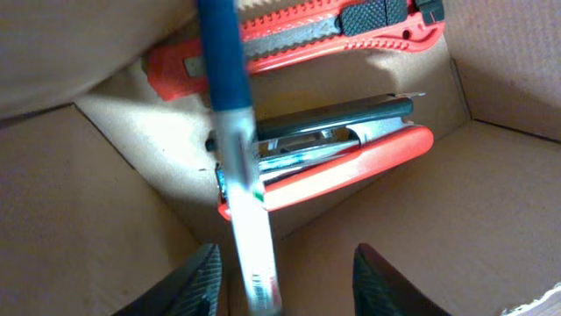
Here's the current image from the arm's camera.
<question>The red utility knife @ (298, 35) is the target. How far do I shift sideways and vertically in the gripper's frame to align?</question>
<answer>8 mm right, then 65 mm up.</answer>
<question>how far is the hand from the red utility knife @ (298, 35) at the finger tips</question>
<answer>About 103 mm.</answer>
